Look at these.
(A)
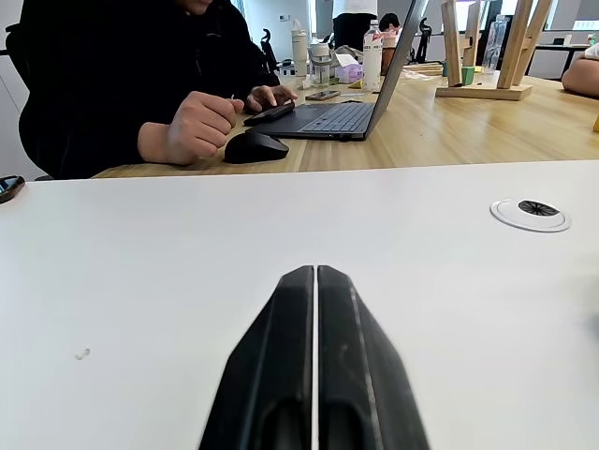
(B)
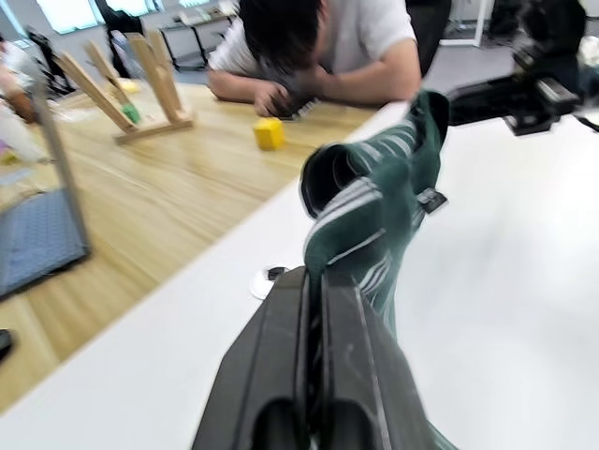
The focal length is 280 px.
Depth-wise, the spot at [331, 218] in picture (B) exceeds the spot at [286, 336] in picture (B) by 1 inch.
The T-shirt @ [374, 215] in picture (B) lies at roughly 4 inches from the camera.
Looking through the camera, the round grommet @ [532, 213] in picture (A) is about 10 inches away.
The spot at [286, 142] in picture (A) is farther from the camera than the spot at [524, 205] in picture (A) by 9 inches.
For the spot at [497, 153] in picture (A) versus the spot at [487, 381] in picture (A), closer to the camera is the spot at [487, 381] in picture (A).
